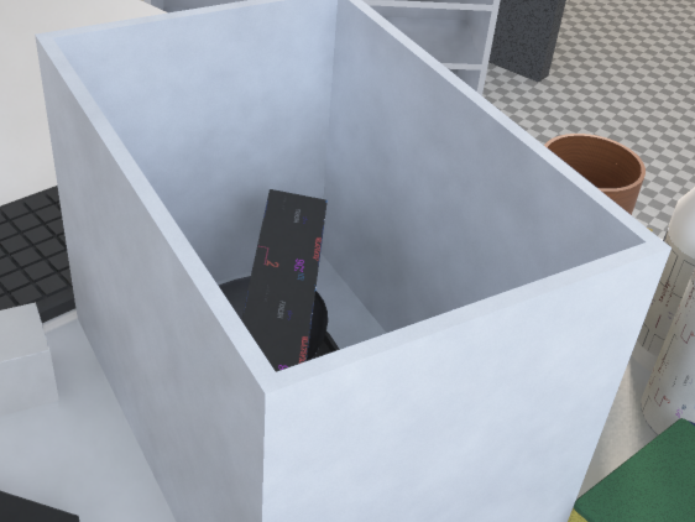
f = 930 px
Depth to the box at column 285, row 277, please. Report lengths in metres. Round it.
=> 0.56 metres
Does the block at column 9, row 360 or the point at column 327, row 261 sit farther from the camera?
=> the point at column 327, row 261
Please report the distance between the lens and the point at column 282, row 53. Report lengths in metres. Round it.
=> 0.61 metres
Which is the closer of the two, the point at column 359, row 257 or the point at column 241, row 407?
=> the point at column 241, row 407
Find the depth of the point at column 388, row 277. Report lengths in metres. Round it.
=> 0.64 metres
Tell me the distance from the camera to the point at column 495, row 259. Report lengths in metres. Round it.
=> 0.52 metres
From where this photo was taken, how far away is the point at column 686, row 314? Report lengths in metres. Round it.
=> 0.56 metres
How far from the point at column 241, row 407 is the box at column 285, row 277? Report lengths in metres. Round it.
=> 0.20 metres
